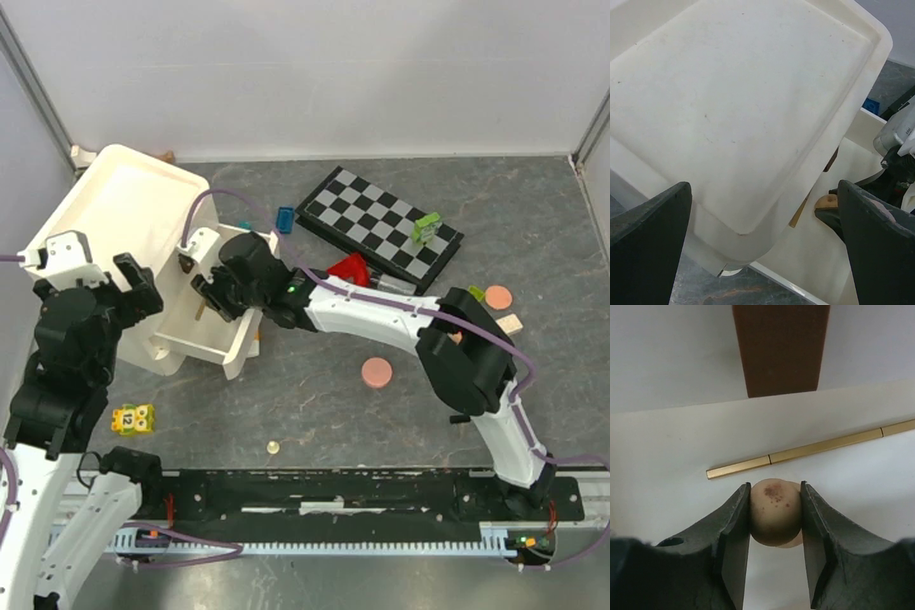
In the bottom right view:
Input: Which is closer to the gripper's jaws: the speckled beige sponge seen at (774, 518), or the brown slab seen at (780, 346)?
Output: The speckled beige sponge
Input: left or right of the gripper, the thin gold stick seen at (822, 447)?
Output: Right
